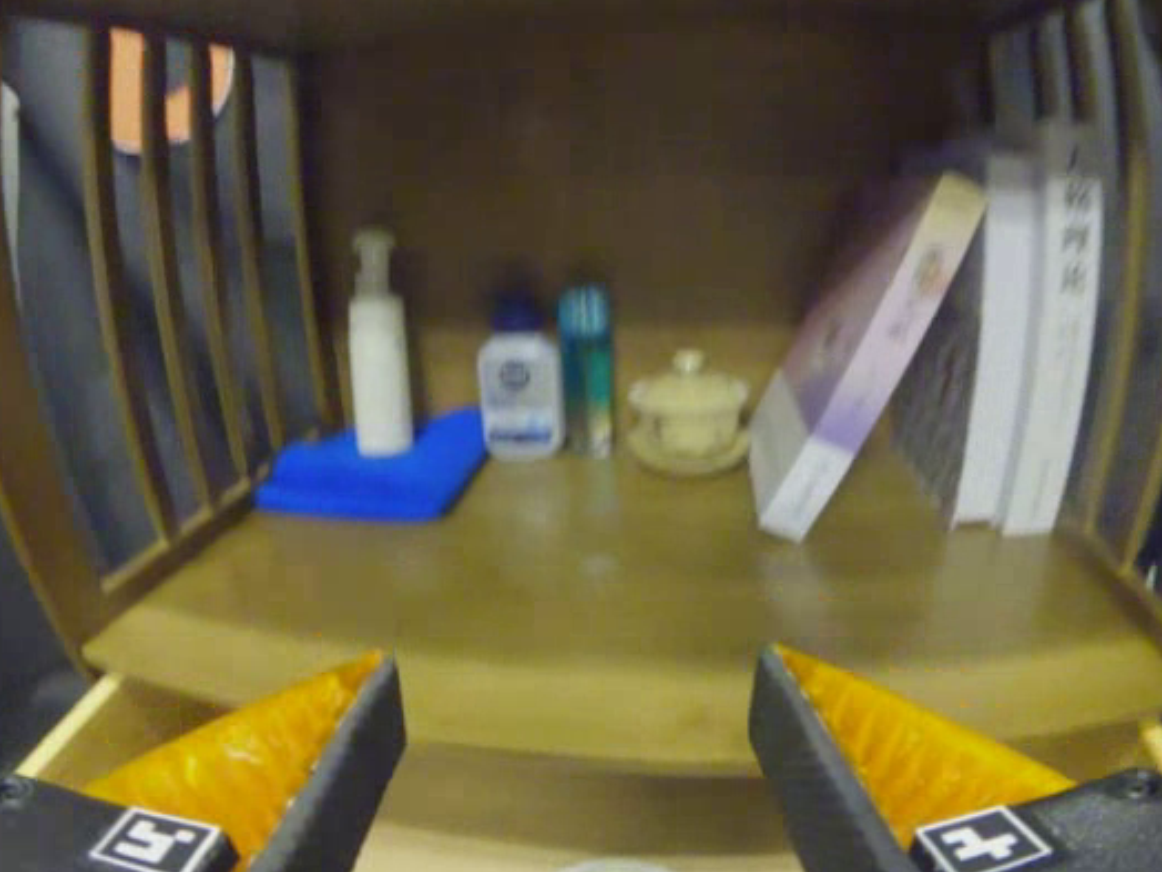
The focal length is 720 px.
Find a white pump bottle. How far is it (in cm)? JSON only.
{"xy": [378, 349], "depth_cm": 51.9}
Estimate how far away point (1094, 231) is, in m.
0.304
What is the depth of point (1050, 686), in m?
0.229
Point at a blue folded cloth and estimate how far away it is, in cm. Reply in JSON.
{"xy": [378, 475], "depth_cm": 45.5}
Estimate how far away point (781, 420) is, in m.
0.453
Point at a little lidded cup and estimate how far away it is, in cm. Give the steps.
Pixel: (688, 411)
Edges: (627, 408), (746, 418)
Size in the image = √((746 − 627)² + (418 − 408)²) = 119 px
Actual size ≈ 8.3 cm
Distance = focal length × actual size / size in the image = 720 × 8.3 / 119 = 50.2 cm
